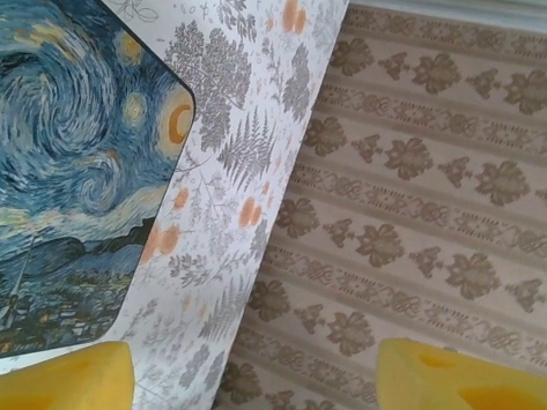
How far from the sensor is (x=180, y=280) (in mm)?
450

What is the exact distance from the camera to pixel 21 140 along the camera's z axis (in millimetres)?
133

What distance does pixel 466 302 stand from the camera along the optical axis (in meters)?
0.660

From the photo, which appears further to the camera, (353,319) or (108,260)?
(353,319)

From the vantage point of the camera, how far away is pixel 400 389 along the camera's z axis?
8.1 centimetres

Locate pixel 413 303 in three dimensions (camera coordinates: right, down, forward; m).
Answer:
(0.205, 0.144, 0.677)

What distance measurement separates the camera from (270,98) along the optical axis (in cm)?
52.3

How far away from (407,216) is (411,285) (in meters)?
0.103

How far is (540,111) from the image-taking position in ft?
2.188

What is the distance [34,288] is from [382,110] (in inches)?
25.57

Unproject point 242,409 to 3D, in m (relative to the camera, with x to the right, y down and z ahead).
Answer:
(-0.050, 0.324, 0.716)

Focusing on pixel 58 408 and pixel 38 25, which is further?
pixel 38 25

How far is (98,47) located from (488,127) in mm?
656

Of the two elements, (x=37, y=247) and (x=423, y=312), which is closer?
(x=37, y=247)

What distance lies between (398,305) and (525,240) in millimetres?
198

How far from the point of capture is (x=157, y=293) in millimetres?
411

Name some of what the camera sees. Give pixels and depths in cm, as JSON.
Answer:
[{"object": "box lid", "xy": [12, 159], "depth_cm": 13.2}]

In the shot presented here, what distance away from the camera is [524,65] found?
0.680 meters
